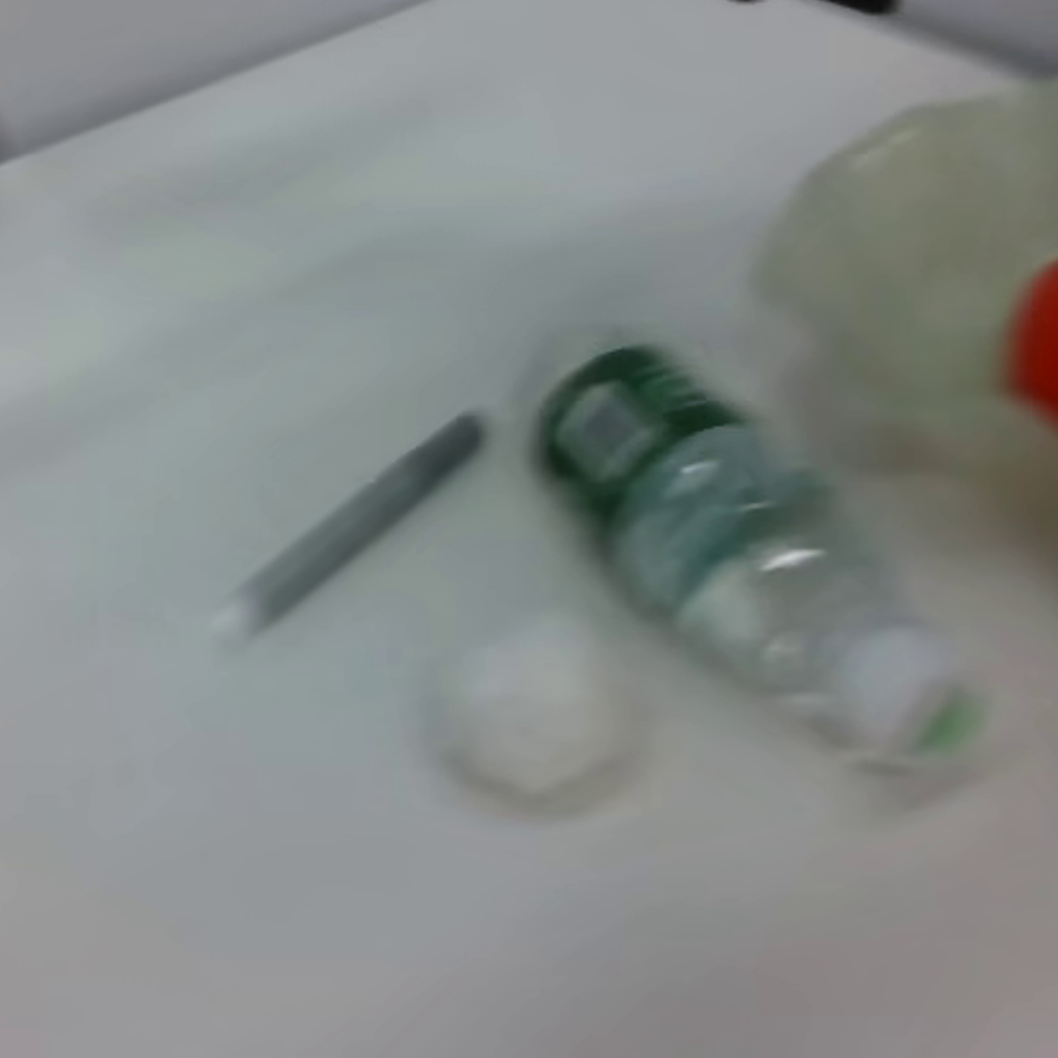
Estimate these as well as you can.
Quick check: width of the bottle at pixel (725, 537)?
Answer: 5.9 cm
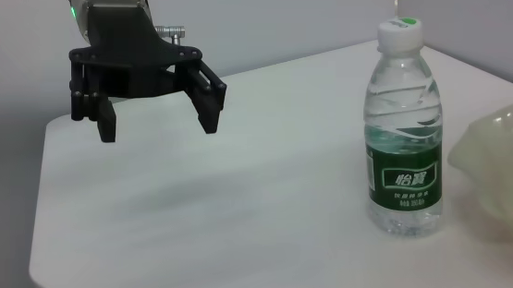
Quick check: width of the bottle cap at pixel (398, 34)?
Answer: 3.0 cm
